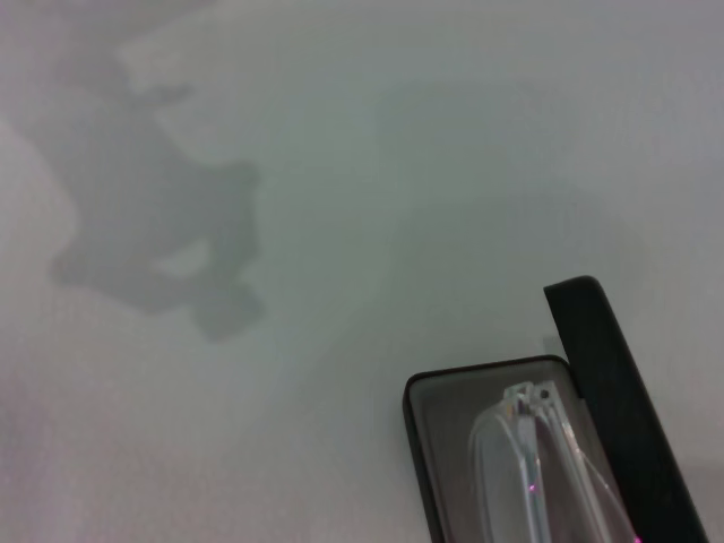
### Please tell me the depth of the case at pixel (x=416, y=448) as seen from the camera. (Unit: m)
0.243

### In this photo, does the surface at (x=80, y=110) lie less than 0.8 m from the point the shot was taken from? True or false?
True.

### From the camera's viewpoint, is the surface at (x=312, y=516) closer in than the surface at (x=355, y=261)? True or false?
True.

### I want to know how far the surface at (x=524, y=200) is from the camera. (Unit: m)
0.314

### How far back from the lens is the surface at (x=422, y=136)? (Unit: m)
0.336

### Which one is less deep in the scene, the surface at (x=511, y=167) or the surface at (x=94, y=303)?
surface at (x=94, y=303)

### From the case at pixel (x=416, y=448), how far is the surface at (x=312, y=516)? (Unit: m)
0.043

